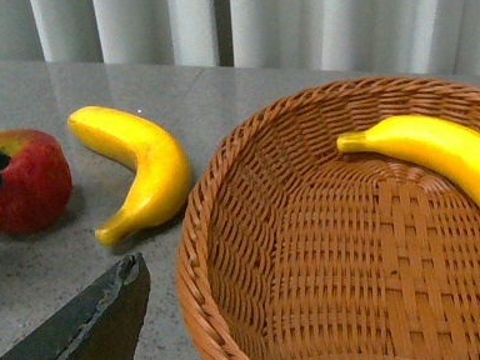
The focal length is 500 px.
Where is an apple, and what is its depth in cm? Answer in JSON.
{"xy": [31, 199], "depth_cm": 32.7}
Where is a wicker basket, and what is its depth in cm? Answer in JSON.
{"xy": [356, 303], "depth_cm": 28.3}
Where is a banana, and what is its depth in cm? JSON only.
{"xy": [128, 139], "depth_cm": 39.4}
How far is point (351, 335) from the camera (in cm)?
26.4
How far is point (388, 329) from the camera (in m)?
0.27
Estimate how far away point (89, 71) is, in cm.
61.9
